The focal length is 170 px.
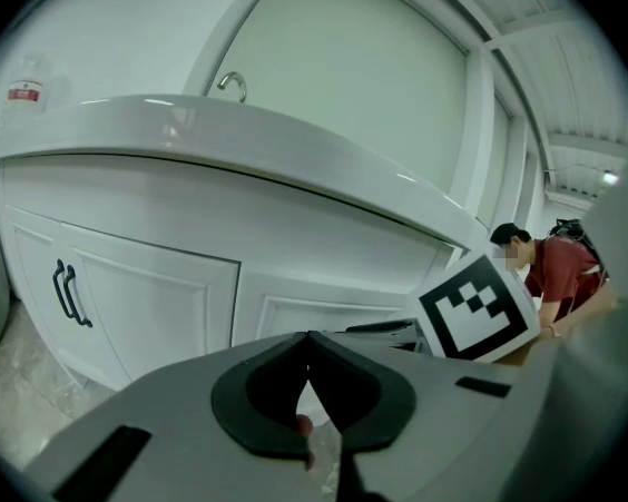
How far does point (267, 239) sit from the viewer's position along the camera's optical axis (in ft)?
0.568

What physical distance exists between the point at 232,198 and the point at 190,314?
0.160m

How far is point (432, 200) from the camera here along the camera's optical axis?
0.544 feet

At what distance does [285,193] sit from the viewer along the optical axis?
16.1 cm

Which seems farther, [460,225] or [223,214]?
[460,225]

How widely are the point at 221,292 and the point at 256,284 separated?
0.150 ft

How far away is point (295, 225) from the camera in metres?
0.175

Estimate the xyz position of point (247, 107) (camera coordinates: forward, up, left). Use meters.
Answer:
(0.097, 0.106, 0.047)

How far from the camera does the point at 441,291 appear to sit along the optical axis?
0.090 m

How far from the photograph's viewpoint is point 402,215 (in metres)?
0.162

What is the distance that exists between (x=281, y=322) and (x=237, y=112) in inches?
9.16

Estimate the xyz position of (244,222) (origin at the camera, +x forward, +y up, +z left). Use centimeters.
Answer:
(16.1, 3.0, 7.0)

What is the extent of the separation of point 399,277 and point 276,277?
7.01 inches

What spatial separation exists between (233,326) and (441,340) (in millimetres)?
228

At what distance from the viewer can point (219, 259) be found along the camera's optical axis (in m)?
0.169

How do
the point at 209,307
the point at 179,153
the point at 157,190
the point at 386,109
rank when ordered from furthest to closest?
the point at 386,109, the point at 209,307, the point at 157,190, the point at 179,153

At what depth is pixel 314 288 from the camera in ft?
0.680

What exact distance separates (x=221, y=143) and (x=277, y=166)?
0.047m

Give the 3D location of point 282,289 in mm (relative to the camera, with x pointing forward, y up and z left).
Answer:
(197, -47, 38)

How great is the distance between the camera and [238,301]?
19.0 cm

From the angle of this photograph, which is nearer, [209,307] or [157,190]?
[157,190]

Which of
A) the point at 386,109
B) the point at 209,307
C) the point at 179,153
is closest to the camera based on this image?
the point at 179,153

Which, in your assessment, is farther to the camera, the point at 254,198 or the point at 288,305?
the point at 288,305
